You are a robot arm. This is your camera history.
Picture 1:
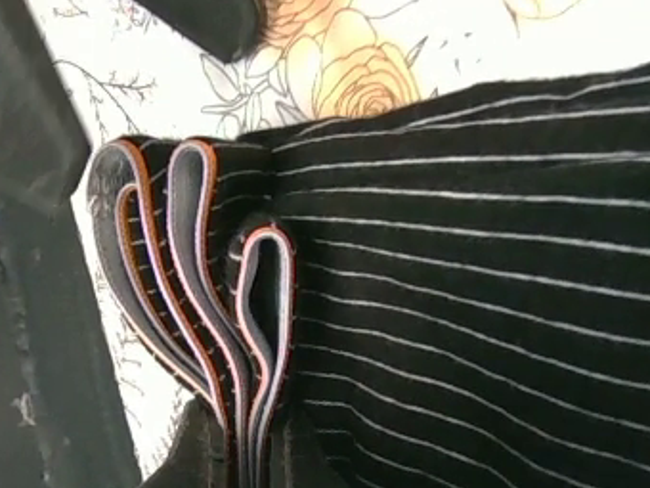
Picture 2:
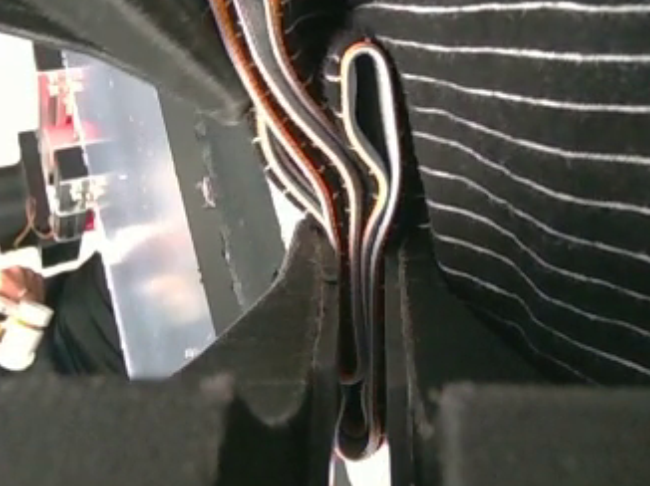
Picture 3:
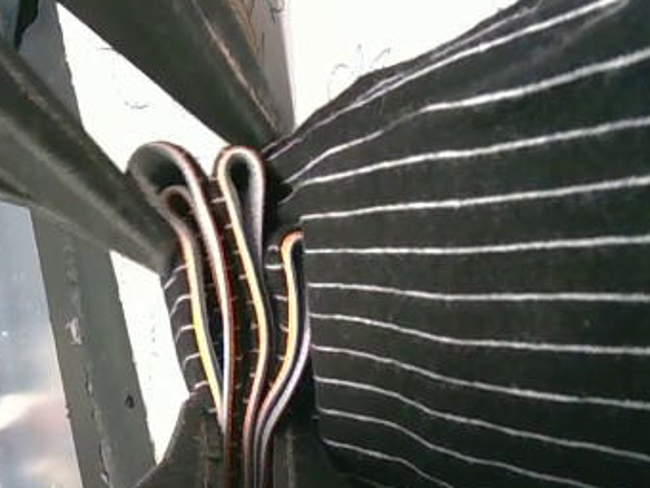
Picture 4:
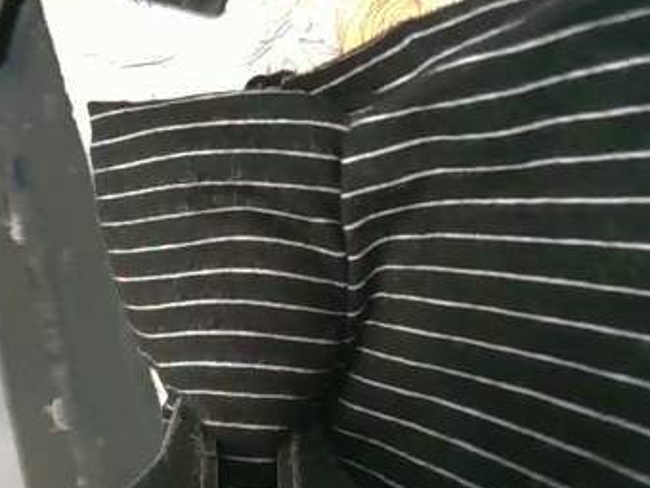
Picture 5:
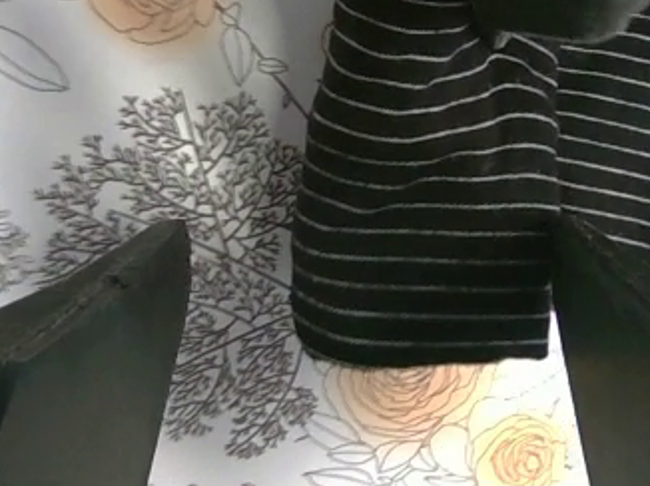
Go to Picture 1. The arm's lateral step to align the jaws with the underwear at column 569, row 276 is 4.5cm to the right.
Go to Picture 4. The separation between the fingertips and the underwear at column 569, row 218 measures 7.6cm.
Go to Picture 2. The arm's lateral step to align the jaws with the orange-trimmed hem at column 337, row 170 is 0.5cm to the left.
